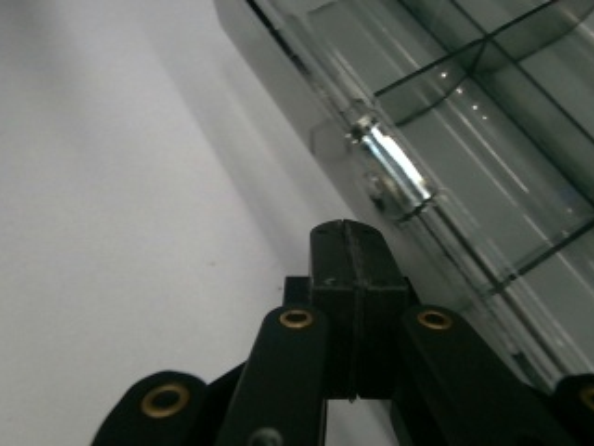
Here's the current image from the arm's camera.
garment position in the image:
Garment not visible
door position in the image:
Not in view
